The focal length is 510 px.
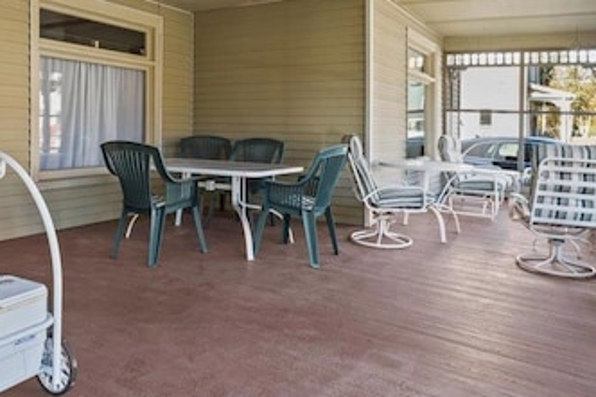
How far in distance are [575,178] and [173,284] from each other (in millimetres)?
3233

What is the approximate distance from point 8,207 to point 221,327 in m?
3.10

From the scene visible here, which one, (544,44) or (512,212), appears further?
(544,44)

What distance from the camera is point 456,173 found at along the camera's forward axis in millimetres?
5899

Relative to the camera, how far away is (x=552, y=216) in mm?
4182

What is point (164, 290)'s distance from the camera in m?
3.70

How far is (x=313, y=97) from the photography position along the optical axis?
6360mm

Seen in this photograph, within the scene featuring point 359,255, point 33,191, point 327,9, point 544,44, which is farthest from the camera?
point 544,44

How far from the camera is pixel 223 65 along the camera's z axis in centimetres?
688

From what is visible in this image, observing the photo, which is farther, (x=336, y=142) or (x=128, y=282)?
(x=336, y=142)

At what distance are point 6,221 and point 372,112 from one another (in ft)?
13.5

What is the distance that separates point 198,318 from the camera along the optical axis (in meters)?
3.20

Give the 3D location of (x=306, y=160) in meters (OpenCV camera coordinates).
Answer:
(0.09, -0.51, 6.48)

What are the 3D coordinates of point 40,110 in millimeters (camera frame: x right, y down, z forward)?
(-2735, -945, 5245)

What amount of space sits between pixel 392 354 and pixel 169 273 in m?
1.97

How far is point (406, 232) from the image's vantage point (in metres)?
5.87

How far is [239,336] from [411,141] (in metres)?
6.52

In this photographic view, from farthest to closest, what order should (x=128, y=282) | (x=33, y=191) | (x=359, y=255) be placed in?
(x=359, y=255) → (x=128, y=282) → (x=33, y=191)

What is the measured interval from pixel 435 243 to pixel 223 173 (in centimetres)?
231

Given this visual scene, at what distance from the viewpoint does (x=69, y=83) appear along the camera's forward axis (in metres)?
5.59

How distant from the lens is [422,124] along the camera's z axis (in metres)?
9.35

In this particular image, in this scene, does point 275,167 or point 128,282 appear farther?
point 275,167

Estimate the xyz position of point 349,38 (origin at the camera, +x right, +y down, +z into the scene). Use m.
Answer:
(0.62, -1.96, 6.02)
